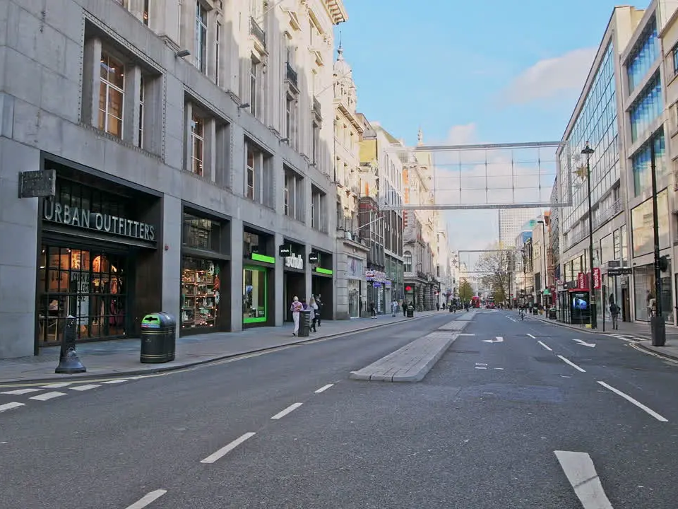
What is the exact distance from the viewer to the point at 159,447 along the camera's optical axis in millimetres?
6244

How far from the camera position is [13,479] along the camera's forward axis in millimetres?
5119

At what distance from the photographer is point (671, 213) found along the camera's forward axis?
36.4 meters

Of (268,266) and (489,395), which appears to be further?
(268,266)

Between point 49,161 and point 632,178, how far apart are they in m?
42.3

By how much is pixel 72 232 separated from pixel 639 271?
1564 inches

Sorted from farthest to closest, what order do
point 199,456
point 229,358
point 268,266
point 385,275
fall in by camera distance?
point 385,275 → point 268,266 → point 229,358 → point 199,456

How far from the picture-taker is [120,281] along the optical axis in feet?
72.2

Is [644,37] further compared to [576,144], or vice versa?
[576,144]

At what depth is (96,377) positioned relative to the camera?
1198cm

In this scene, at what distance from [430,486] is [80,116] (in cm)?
1612

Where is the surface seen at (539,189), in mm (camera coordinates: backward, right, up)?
(-42770, 14481, 4687)

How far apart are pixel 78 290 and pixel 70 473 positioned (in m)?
15.6

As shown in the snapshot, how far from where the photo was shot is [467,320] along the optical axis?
48425 millimetres

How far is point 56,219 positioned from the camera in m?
16.4

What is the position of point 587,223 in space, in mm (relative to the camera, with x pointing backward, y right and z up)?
(-63900, 26817, 3394)

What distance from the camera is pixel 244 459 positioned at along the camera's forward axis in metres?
5.75

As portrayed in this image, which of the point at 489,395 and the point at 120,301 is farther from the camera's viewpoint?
the point at 120,301

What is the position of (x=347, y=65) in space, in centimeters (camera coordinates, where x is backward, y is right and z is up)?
(-5264, 70, 1710)

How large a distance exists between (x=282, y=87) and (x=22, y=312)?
24760mm

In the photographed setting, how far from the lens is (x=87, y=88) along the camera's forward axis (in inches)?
725

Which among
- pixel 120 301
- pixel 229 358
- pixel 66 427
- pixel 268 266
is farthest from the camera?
pixel 268 266

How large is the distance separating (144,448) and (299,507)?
2.51 m
